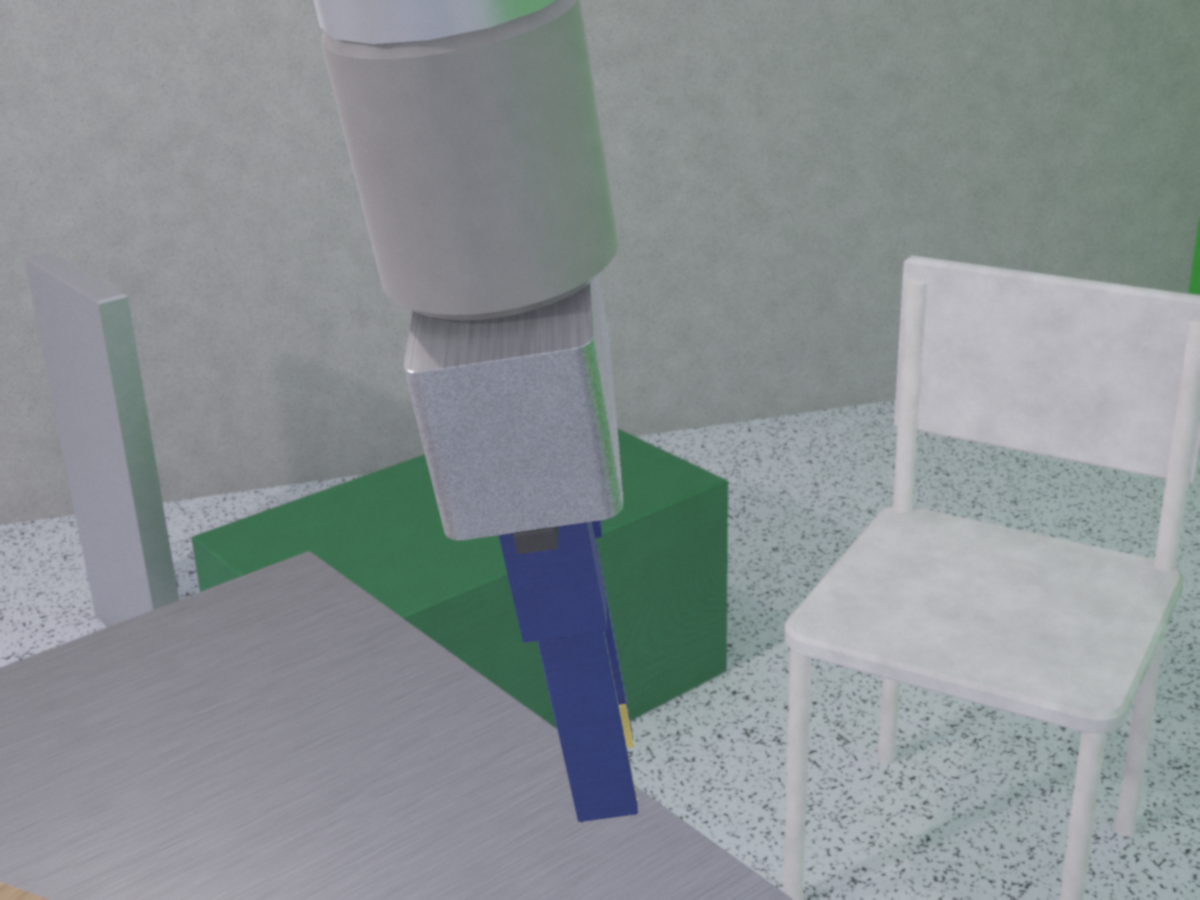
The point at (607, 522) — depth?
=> Around 2.43 m
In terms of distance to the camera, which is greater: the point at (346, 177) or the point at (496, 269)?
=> The point at (346, 177)
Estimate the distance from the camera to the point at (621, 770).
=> Around 0.43 m
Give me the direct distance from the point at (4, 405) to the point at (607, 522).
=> Around 1.50 m
